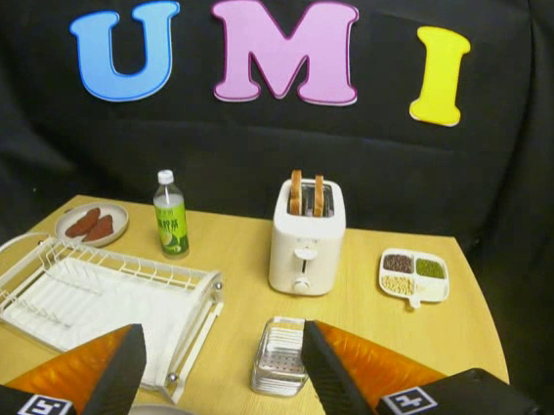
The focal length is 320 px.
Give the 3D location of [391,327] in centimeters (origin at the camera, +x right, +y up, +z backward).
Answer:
(20.1, -23.1, -48.6)

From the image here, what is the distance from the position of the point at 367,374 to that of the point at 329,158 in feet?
2.434

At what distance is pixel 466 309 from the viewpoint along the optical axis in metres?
0.516

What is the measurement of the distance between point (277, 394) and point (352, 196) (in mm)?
622

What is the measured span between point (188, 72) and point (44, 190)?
0.716 m

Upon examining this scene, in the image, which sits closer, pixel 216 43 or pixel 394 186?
pixel 216 43

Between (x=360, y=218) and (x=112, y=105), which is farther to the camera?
(x=360, y=218)

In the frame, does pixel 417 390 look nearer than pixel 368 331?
Yes

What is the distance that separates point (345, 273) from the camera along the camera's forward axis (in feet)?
2.036

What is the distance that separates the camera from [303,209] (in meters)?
0.566

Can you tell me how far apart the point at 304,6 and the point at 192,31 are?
0.908ft

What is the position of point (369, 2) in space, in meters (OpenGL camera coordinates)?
(0.249, 0.552, -0.591)

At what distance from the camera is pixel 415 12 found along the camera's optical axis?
0.593 m

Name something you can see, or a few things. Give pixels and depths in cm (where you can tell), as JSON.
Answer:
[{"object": "wooden table", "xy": [451, 328], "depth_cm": 47.3}, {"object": "white toaster", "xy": [308, 243], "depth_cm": 49.9}, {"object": "small wire basket", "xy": [278, 356]}, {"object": "white dish rack", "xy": [94, 298], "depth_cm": 49.2}]

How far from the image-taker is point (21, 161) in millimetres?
823

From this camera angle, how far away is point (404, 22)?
2.008 feet

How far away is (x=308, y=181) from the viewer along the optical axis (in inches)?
26.13

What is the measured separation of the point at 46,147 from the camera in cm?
83.7
